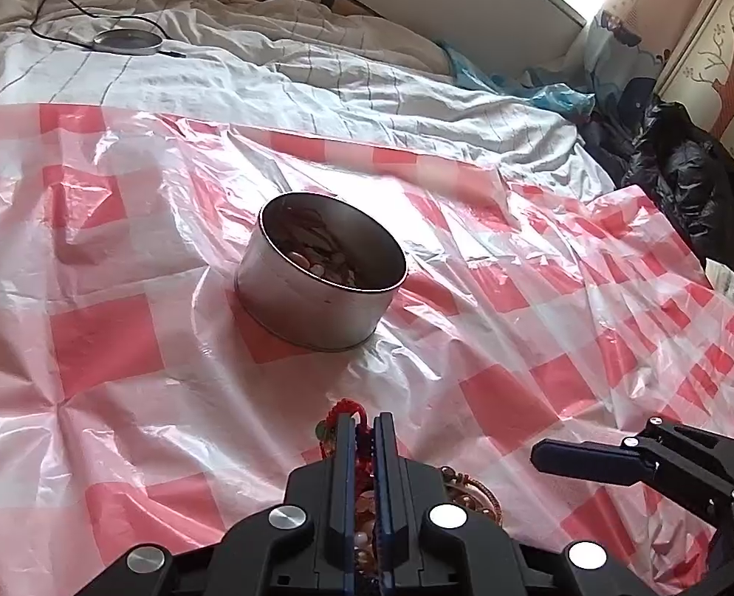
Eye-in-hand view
Question: which one closer to camera, the tin near <320, 283> or the point at <362, 33>?
Answer: the tin near <320, 283>

Question: So how far away from us is the point at <628, 127> in this picture?
Answer: about 123.0 cm

Question: What's the camera's distance to the point at <291, 14>?
Answer: about 80.7 cm

